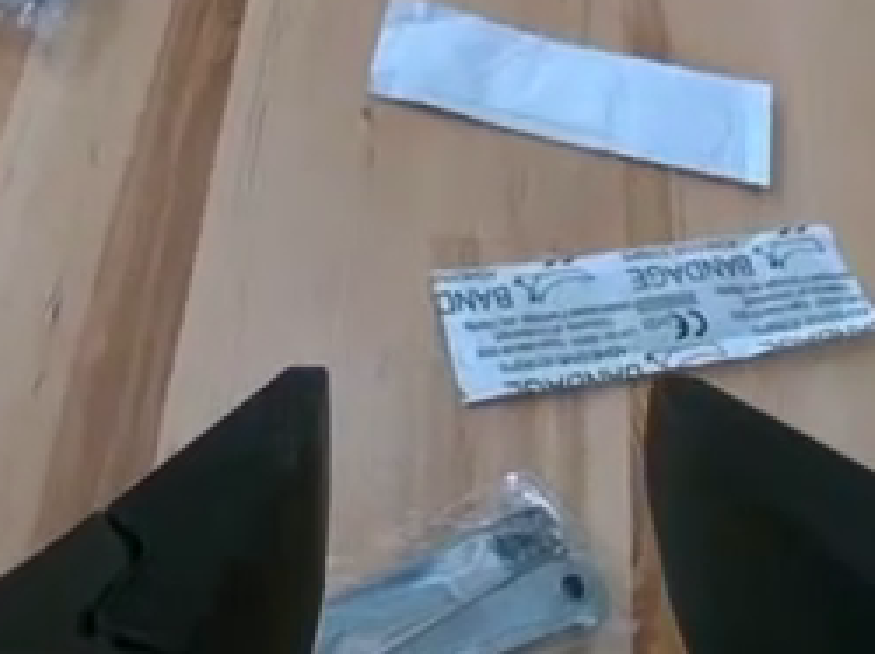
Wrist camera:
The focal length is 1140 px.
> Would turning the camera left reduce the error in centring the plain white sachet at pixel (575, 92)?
No.
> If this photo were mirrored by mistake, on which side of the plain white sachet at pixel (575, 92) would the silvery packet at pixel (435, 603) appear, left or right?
Right.
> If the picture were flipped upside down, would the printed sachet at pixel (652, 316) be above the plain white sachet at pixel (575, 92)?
Yes.
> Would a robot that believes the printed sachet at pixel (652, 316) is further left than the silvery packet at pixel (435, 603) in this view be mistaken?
Yes.
